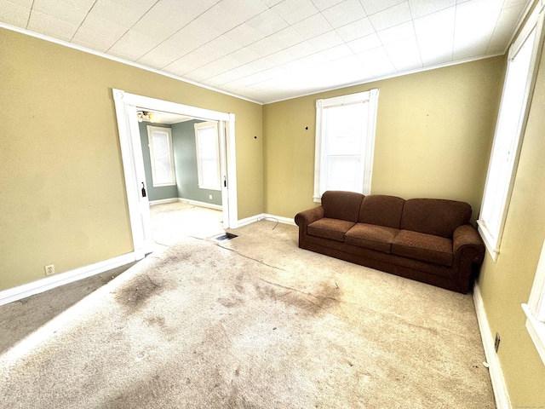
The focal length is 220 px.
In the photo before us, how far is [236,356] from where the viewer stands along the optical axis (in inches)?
60.3

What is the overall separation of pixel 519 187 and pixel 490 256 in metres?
0.71

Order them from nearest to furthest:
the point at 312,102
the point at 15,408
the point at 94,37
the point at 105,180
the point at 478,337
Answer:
the point at 15,408 < the point at 478,337 < the point at 94,37 < the point at 105,180 < the point at 312,102

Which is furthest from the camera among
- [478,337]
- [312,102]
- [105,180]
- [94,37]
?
[312,102]

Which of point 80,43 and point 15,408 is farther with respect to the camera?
point 80,43

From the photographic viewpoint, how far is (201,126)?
237 inches

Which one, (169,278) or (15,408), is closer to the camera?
(15,408)

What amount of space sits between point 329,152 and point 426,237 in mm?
2039

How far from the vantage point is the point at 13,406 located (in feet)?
4.01

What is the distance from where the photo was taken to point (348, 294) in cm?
225

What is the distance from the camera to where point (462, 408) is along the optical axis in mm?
1189

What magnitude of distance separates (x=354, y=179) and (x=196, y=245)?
2.90 metres

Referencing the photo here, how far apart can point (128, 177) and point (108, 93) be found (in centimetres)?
101

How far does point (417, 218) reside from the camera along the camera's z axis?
9.49ft

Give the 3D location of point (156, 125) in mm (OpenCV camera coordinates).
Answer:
(-3552, -2407, 6613)

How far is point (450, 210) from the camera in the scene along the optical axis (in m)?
2.70

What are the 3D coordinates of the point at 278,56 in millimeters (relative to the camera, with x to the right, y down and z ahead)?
(75, -1743, 2553)

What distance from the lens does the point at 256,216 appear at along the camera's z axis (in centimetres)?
495

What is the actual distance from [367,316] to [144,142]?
7062mm

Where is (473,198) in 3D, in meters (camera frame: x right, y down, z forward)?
(2.55, -0.07, 2.75)

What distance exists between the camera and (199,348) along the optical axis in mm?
1598

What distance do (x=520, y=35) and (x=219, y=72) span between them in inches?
123

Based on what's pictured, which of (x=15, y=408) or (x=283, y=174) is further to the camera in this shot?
(x=283, y=174)
